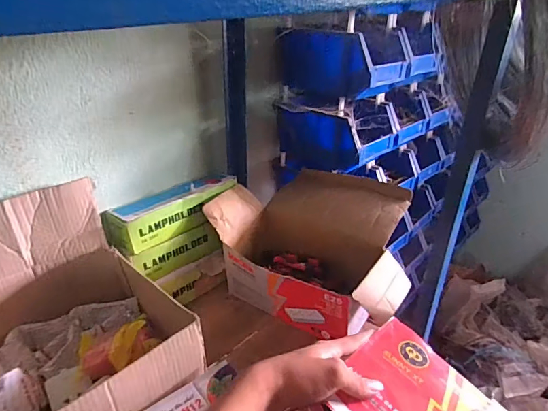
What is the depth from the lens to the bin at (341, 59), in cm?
80.6
